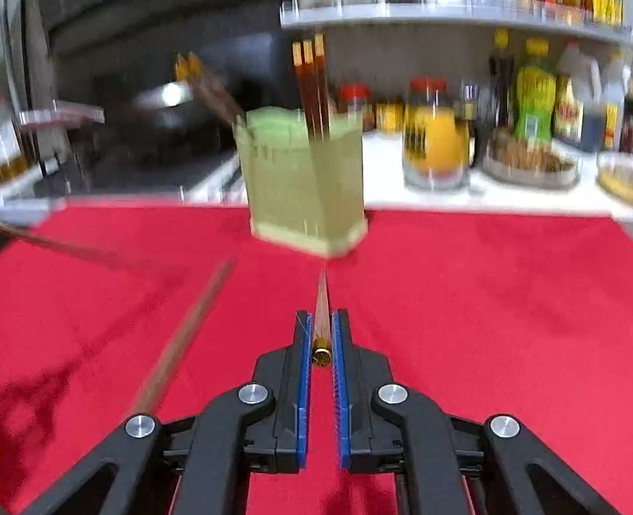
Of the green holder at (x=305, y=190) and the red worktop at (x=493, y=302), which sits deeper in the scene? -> green holder
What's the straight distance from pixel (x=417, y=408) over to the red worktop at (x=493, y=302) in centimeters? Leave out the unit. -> 27.2
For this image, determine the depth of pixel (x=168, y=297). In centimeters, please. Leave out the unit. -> 35.9
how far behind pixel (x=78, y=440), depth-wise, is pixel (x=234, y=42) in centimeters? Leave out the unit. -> 57.9
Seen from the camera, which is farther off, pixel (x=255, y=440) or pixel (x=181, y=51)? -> pixel (x=181, y=51)
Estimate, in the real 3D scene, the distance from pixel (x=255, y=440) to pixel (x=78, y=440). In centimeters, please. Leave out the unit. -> 24.7
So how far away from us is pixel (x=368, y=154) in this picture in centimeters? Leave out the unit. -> 69.2
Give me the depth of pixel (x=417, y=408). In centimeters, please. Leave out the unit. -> 7.4
